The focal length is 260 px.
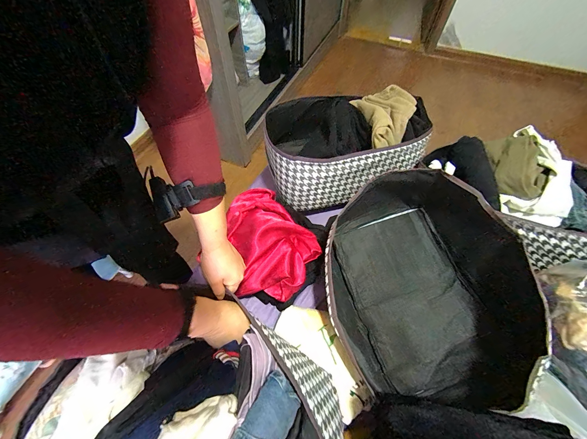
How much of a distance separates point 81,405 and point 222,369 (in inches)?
8.09

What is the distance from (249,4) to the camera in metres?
1.428

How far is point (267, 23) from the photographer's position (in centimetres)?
152.8

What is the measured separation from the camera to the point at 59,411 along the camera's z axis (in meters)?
0.389

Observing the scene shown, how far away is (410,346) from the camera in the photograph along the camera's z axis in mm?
585

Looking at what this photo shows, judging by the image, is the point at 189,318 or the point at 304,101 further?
the point at 304,101

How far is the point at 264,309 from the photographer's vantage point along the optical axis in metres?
0.616

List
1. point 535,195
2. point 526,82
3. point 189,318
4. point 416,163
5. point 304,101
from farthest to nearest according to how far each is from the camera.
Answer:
1. point 526,82
2. point 304,101
3. point 416,163
4. point 535,195
5. point 189,318

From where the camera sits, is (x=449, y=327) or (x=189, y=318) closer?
(x=189, y=318)

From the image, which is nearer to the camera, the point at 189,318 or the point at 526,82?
the point at 189,318

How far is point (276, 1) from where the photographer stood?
4.836 ft

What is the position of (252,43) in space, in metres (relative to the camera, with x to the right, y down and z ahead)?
(-0.247, -1.060, 1.537)

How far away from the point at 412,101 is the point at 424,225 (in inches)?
13.12

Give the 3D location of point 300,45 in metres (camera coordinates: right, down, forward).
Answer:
(0.047, -1.154, 1.694)

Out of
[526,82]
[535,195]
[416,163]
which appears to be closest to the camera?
[535,195]

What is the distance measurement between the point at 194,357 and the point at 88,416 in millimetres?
155

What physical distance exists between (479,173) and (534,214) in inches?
5.73

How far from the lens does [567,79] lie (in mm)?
1738

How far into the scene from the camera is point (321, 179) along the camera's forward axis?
2.033 feet

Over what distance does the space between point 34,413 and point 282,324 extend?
42.0 cm

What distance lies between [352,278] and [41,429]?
0.609 m

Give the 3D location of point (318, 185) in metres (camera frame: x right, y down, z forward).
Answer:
(0.061, -0.084, 0.635)

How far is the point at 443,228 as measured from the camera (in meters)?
0.640
